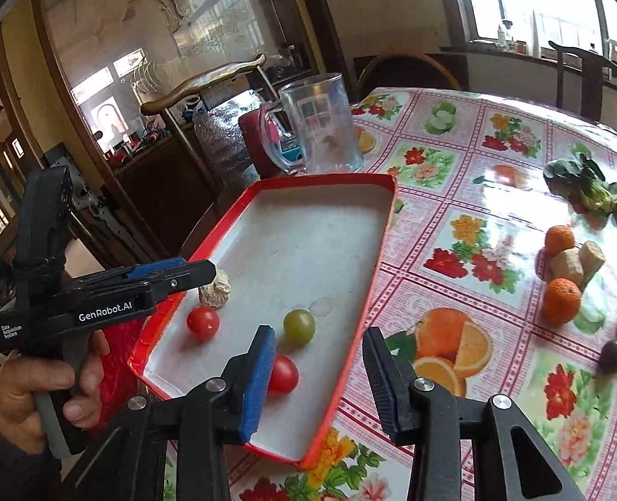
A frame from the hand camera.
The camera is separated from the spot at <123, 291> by 5in.
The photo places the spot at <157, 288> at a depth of 6in.
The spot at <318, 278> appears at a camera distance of 10in.
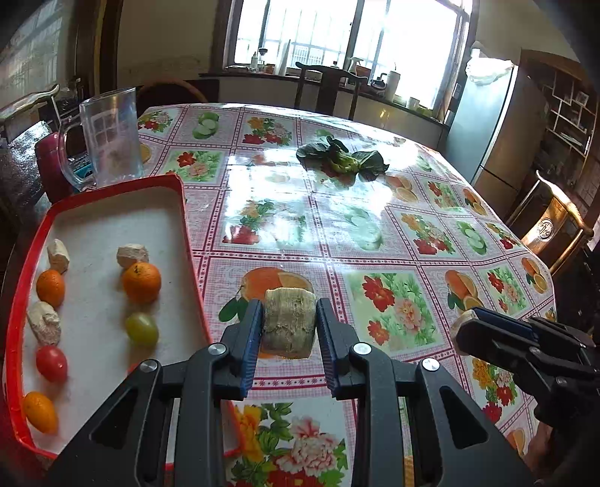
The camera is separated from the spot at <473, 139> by 43in.
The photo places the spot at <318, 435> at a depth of 5in.
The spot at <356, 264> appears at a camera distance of 10in.
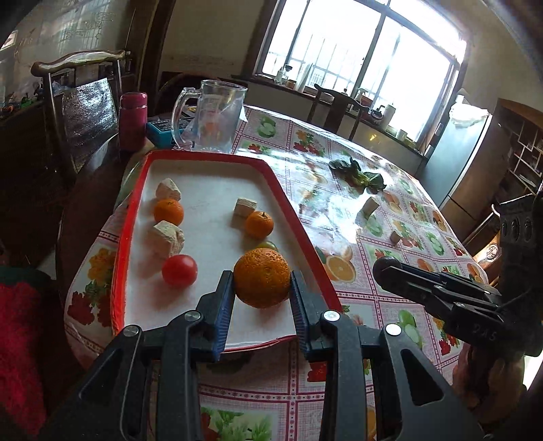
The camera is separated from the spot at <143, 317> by 6in.
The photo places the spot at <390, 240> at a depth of 14in.
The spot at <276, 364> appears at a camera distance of 6in.
